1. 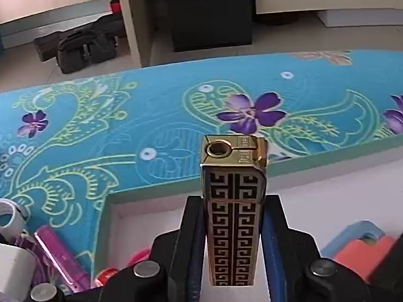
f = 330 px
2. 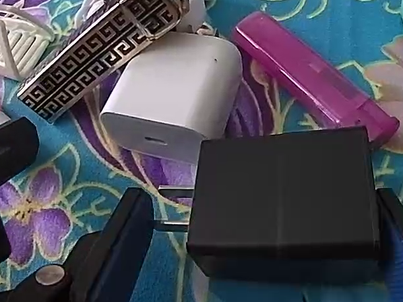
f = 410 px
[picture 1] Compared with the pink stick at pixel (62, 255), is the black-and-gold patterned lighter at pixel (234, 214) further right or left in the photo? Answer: right
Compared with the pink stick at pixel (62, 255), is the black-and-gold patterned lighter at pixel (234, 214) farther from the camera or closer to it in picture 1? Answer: closer
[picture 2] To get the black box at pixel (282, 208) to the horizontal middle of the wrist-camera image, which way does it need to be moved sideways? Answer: left
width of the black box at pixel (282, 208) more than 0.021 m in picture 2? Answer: yes
